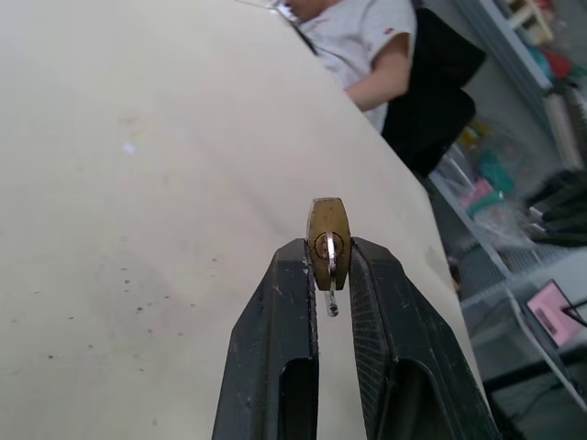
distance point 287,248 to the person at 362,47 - 89 cm.
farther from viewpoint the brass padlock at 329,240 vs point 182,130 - Point 182,130.
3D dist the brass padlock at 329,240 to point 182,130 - 12 cm.
